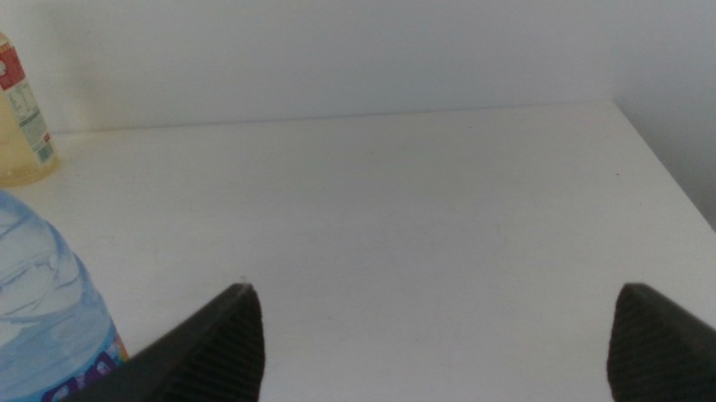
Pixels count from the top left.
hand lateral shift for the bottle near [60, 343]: left by 14.9 centimetres
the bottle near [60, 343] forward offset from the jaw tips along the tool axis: 9.8 centimetres
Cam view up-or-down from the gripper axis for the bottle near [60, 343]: down
